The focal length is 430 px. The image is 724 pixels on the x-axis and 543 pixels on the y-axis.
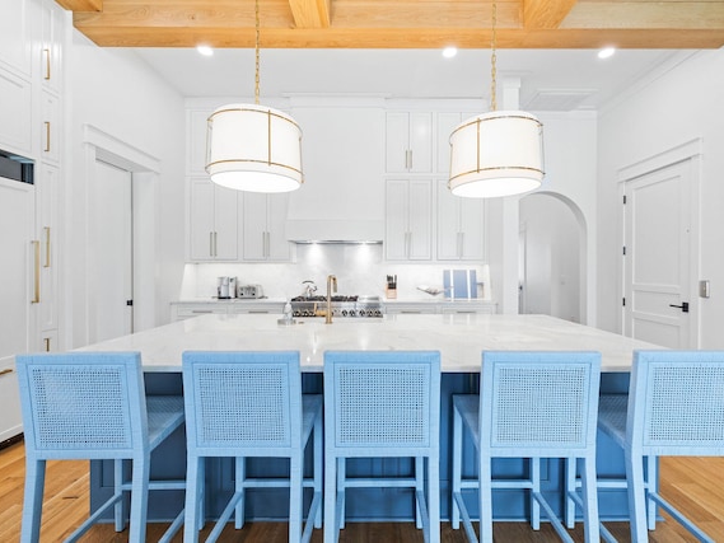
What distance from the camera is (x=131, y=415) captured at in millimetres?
1533

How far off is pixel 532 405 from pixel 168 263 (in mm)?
4246

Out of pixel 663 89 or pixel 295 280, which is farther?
pixel 295 280

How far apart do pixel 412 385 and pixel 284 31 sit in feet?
9.28

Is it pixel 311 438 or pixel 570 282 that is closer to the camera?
pixel 311 438

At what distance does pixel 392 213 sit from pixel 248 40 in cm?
230

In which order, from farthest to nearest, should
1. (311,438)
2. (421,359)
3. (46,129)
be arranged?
(46,129)
(311,438)
(421,359)

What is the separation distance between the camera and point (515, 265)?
4265 mm

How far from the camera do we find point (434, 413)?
5.06 ft

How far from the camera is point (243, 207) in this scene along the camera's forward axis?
4.98 m

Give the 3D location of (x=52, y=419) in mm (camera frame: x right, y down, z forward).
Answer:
(-1082, 518, 1547)

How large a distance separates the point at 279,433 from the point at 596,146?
199 inches

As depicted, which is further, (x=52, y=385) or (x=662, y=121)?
(x=662, y=121)

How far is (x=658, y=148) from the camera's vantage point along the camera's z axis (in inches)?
156

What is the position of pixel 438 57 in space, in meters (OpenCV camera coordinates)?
(0.70, -1.95, 3.90)

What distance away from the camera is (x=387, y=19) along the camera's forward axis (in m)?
3.12

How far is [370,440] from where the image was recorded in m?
1.56

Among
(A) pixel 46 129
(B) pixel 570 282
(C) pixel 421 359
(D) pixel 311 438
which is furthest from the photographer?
(B) pixel 570 282

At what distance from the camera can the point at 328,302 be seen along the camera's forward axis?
274 cm

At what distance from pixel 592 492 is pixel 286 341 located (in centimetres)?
139

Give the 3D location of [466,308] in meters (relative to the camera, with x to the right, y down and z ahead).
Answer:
(1.15, 0.41, 4.69)

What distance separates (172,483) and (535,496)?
1582 millimetres

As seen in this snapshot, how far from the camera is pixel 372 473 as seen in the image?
203cm
